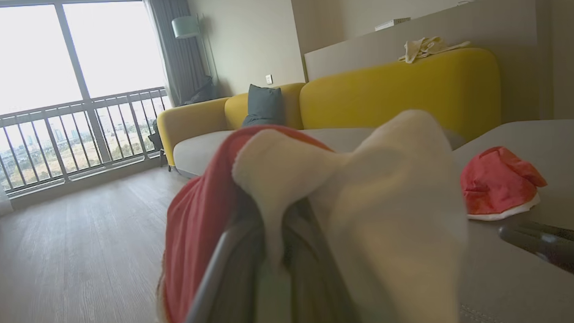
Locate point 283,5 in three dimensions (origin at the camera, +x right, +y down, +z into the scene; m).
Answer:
(-0.032, -1.206, 2.246)

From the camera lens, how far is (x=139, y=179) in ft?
9.75

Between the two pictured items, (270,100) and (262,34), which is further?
(262,34)

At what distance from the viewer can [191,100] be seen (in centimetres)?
327.5

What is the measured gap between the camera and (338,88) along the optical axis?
1.71m

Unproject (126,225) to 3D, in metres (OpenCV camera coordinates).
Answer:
(-0.989, 0.391, 1.846)

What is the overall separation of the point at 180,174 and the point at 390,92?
6.815 feet

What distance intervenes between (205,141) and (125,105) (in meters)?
1.62

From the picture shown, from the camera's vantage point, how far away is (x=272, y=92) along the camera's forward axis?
6.672 ft

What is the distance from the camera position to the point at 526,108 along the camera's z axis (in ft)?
4.14

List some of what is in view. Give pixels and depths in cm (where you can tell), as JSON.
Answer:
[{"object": "yellow sofa", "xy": [400, 89], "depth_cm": 139.8}, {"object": "white fabric", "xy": [374, 186]}]

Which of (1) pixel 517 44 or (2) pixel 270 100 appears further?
(2) pixel 270 100

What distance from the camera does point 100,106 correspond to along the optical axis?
309.8 cm

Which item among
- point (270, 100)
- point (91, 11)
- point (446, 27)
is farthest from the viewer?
point (91, 11)

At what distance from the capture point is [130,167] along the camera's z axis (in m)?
3.22

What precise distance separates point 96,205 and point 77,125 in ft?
3.59

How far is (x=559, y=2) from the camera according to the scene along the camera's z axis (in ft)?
4.20

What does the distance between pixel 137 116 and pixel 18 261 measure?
2.01 meters
